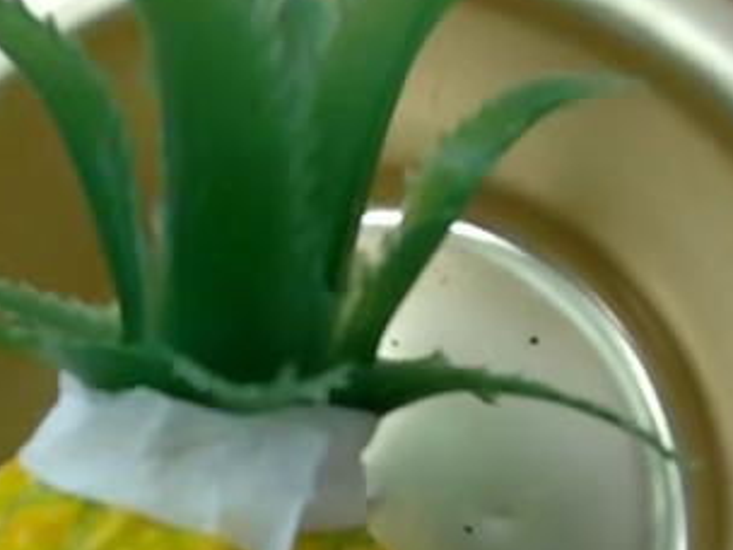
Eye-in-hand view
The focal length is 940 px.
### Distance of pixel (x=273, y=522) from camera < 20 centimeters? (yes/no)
yes

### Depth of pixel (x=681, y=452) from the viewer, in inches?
6.6 inches

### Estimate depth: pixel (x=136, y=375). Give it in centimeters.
9.0 centimeters

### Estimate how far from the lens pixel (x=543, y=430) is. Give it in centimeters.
17.6 centimeters

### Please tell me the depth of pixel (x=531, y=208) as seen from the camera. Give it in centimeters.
18.0 centimeters

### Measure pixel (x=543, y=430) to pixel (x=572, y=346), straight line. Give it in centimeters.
1.7 centimeters

